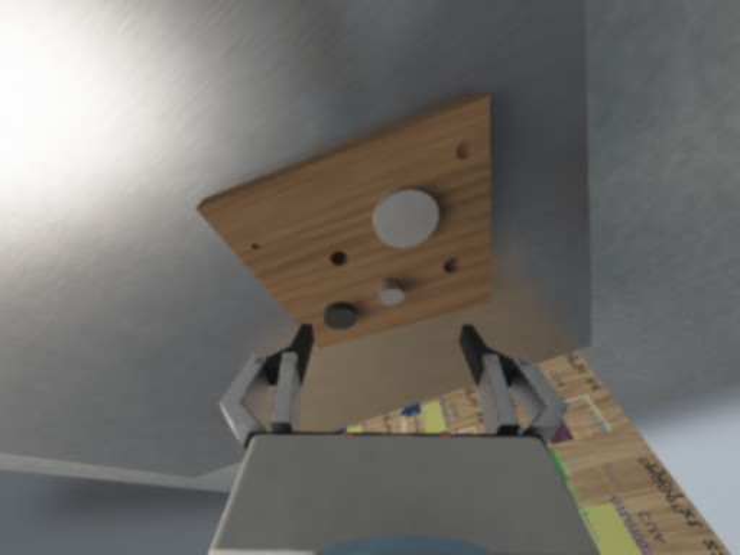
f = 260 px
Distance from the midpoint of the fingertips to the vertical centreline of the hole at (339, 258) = 3.0 centimeters
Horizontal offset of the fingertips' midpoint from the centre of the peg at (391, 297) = 5.3 centimeters
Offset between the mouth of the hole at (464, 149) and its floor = 0.4 centimeters
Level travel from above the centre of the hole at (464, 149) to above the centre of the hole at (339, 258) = 12.1 centimeters
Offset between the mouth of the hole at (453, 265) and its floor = 1.0 centimeters
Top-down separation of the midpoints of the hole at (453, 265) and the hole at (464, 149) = 10.1 centimeters
